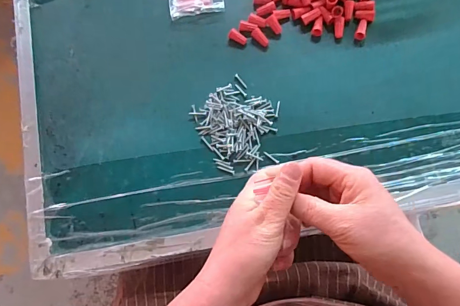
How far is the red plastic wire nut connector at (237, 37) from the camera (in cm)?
42.8
